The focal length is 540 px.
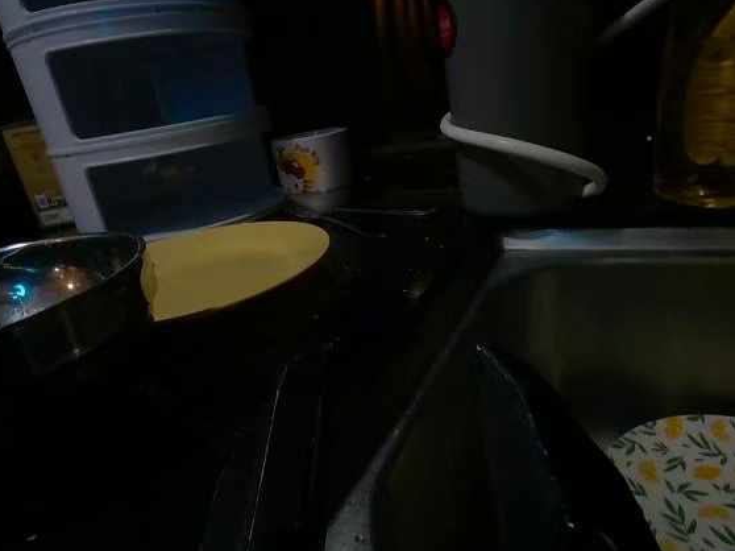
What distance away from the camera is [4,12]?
0.455m

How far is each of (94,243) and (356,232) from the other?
245 mm

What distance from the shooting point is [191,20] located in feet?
1.523

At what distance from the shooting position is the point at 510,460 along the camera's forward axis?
86 mm

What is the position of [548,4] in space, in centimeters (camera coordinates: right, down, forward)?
(12.8, -19.2, 38.0)

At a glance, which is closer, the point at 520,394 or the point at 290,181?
the point at 520,394

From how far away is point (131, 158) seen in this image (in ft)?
1.555

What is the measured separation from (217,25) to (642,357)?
46.0cm

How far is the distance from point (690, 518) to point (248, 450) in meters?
0.372

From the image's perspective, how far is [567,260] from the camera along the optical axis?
0.416 m

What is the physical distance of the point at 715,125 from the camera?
0.390 meters

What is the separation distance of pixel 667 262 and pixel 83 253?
1.272 feet

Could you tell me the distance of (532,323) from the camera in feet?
1.348

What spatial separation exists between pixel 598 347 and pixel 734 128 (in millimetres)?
183

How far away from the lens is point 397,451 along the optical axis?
24.5 centimetres

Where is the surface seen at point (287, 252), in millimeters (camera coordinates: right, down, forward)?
(-66, -20, 437)

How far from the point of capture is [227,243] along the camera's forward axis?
18.89 inches

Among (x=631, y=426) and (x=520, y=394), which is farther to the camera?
(x=631, y=426)

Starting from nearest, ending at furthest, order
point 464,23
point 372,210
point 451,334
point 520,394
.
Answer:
point 520,394, point 451,334, point 464,23, point 372,210

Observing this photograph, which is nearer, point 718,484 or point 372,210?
point 718,484

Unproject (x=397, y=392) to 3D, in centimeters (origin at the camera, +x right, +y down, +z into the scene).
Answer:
(1.5, 5.9, 26.9)

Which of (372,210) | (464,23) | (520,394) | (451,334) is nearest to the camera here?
(520,394)

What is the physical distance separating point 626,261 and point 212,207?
0.393 meters
